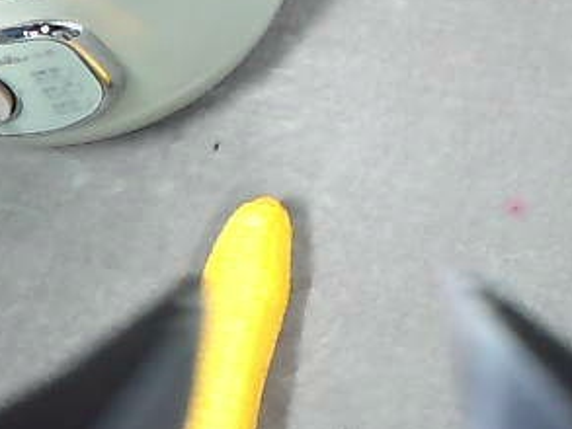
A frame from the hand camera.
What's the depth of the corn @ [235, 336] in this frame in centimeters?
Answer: Around 38.4 centimetres.
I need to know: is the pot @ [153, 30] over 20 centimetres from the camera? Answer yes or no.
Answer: Yes
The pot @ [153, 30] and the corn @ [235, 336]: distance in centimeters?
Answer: I get 14.2 centimetres.
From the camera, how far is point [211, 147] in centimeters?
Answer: About 46.9 centimetres from the camera.
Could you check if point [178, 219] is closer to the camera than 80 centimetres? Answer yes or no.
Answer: Yes
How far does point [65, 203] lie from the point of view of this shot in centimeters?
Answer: Roughly 47.2 centimetres from the viewpoint.
